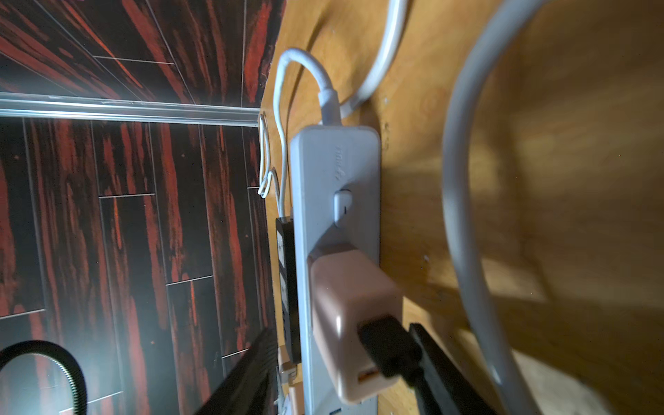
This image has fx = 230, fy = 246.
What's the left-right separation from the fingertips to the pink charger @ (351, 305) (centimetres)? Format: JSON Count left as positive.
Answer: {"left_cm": -0.4}
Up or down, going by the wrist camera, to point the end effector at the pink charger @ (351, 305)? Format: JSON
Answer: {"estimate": "up"}
